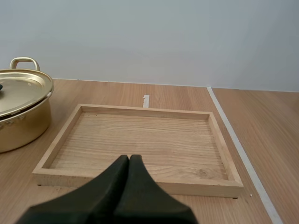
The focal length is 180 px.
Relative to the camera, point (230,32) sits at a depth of 16.1 inches.
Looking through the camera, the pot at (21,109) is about 9.4 inches away.
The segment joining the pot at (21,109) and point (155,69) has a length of 12.2 inches.
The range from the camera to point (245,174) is 10.3 inches.
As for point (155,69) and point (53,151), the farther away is point (155,69).
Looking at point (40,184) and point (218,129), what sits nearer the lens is point (40,184).
